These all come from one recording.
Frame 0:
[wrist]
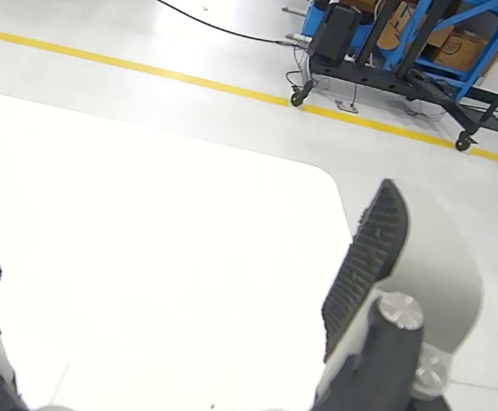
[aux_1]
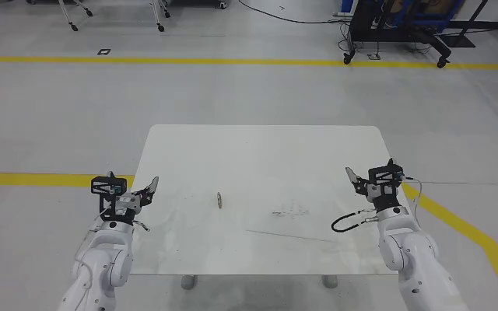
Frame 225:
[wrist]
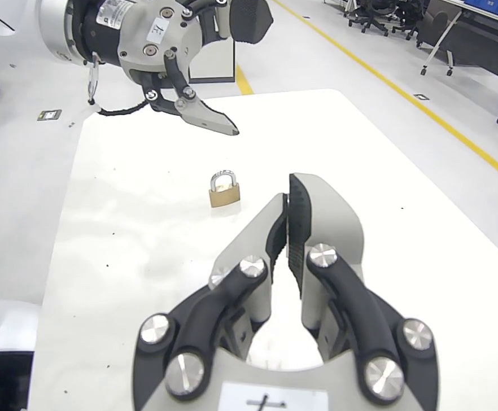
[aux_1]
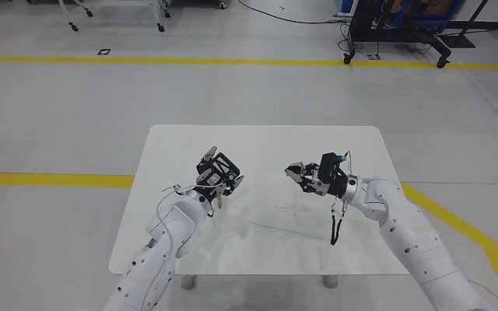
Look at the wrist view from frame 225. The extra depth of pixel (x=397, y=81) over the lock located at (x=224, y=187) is 2.08 meters.
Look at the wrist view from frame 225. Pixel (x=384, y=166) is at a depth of 0.47 meters.
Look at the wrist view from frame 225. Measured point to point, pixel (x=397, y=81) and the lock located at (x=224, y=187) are 2.85 meters apart.
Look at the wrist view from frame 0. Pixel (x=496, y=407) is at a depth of 1.24 meters.
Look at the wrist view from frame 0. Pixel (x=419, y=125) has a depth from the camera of 2.37 meters.
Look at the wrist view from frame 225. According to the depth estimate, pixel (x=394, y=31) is 3.82 meters from the camera.
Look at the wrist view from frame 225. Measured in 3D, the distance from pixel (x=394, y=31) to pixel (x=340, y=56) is 1.85 meters.
